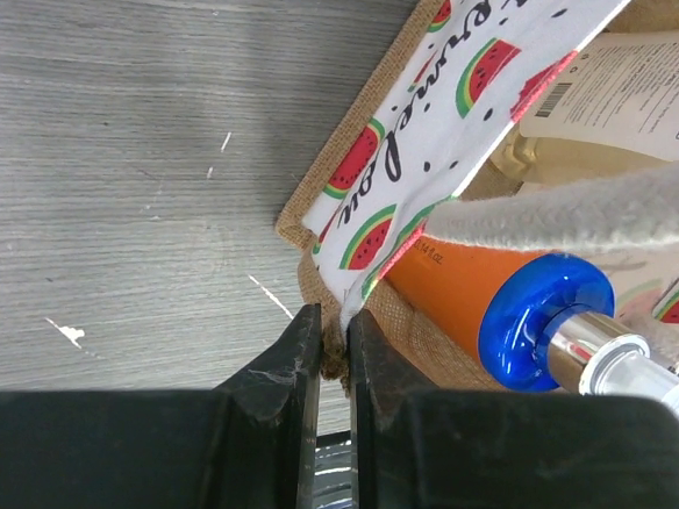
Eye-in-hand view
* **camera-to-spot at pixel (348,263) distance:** 16.6cm
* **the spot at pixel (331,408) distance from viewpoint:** 31.6cm
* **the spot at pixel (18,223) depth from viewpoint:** 21.0cm
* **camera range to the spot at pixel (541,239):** 8.6cm
